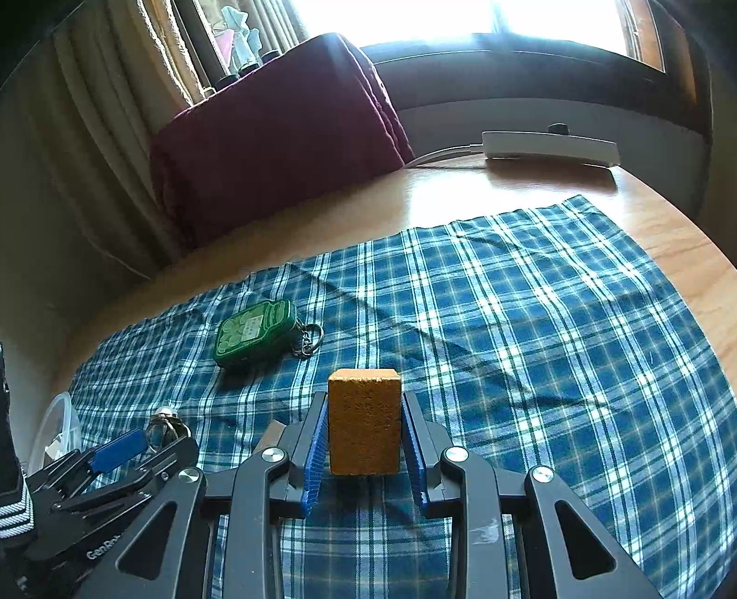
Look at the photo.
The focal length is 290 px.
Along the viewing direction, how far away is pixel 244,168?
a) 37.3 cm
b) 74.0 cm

a) 37.3 cm

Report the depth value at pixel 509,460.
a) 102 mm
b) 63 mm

a) 102 mm

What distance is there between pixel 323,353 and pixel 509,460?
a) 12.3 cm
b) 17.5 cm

a) 12.3 cm

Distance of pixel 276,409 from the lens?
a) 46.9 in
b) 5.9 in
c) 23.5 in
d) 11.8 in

b) 5.9 in

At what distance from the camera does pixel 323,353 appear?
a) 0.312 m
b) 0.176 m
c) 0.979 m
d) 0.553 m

b) 0.176 m

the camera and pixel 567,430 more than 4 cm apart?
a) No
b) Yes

b) Yes

